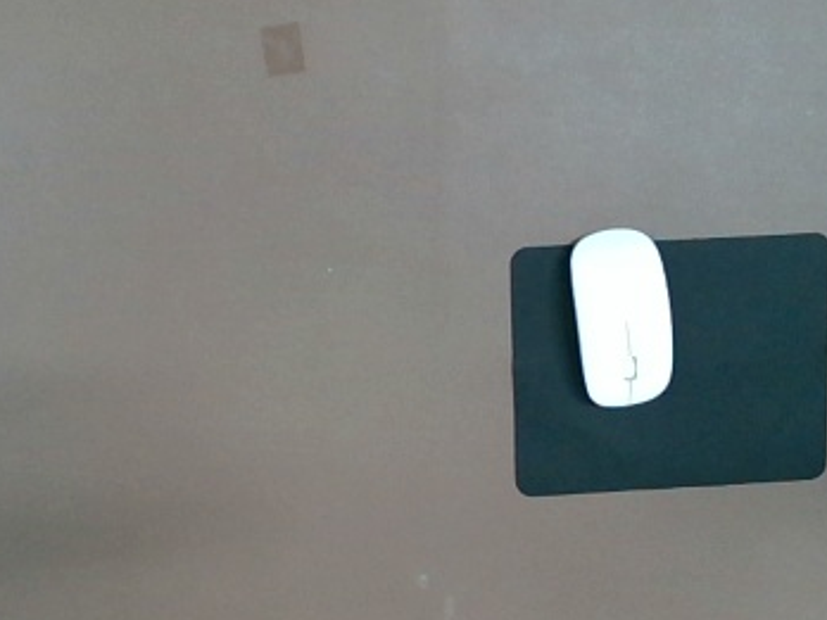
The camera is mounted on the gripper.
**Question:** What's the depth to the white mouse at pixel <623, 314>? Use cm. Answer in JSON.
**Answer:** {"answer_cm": 57.2}

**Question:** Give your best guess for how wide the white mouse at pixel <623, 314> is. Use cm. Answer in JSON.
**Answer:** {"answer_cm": 5.7}

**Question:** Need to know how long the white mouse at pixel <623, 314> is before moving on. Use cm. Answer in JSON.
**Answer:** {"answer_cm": 11.1}

